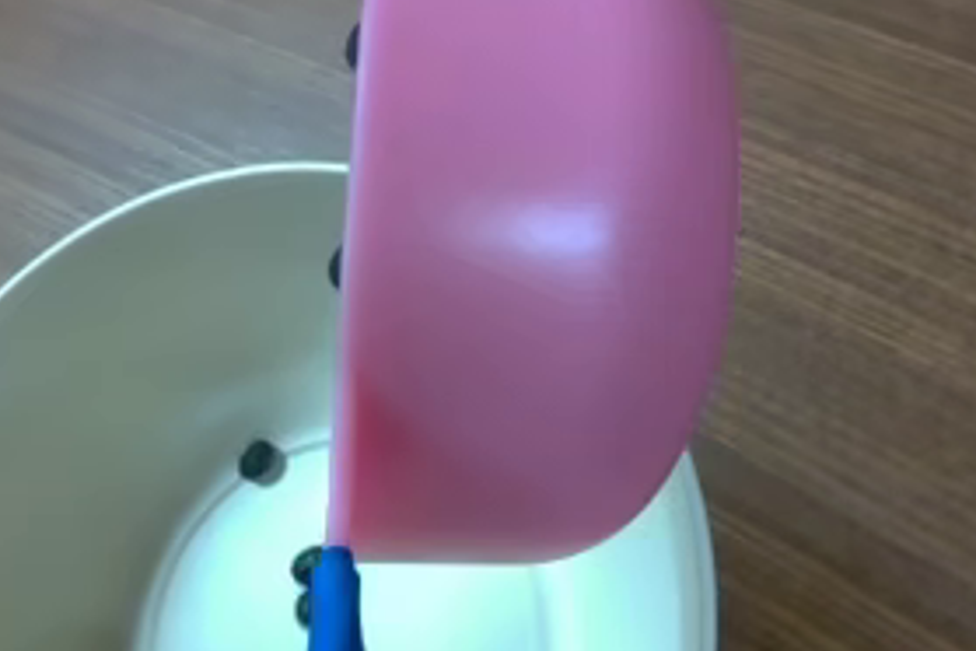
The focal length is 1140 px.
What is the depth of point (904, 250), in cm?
27.8
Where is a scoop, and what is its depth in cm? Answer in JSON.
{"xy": [540, 229], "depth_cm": 10.0}
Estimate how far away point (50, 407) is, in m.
0.254
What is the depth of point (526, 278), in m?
0.100
